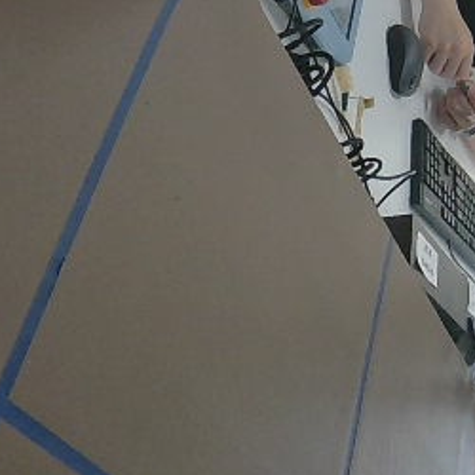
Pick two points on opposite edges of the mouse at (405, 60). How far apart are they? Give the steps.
Actual size: about 9.8 cm
Endpoints: (402, 26), (409, 94)
Apparent size = sqrt((409 - 402)^2 + (94 - 26)^2) = 68 px
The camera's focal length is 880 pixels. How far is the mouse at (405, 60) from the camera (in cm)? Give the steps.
Distance from the camera = focal length * actual size / apparent size = 880 * 9.8 / 68 = 126.8 cm
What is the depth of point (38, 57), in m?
0.482
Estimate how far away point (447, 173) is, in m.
1.408
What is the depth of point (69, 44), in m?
0.506
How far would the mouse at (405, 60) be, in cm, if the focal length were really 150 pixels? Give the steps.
Distance from the camera = focal length * actual size / apparent size = 150 * 9.8 / 68 = 21.6 cm
